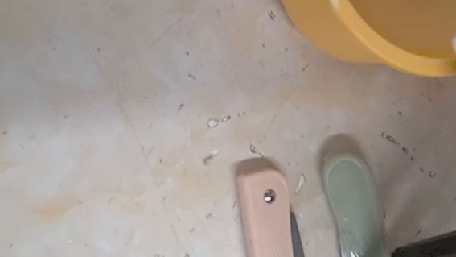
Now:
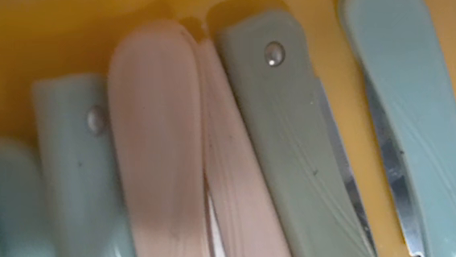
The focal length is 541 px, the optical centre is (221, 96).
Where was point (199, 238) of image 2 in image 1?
out of view
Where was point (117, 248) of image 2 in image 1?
out of view
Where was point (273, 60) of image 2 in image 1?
out of view
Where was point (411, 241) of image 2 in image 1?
out of view
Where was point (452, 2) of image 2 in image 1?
out of view
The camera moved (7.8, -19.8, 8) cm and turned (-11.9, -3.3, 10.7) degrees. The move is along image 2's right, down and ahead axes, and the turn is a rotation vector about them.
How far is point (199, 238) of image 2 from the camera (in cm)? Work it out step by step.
Match in image 1: out of view, so can't triangulate
Estimated depth ≈ 12.5 cm
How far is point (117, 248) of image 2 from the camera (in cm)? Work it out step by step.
Match in image 1: out of view, so can't triangulate
Estimated depth ≈ 12.2 cm
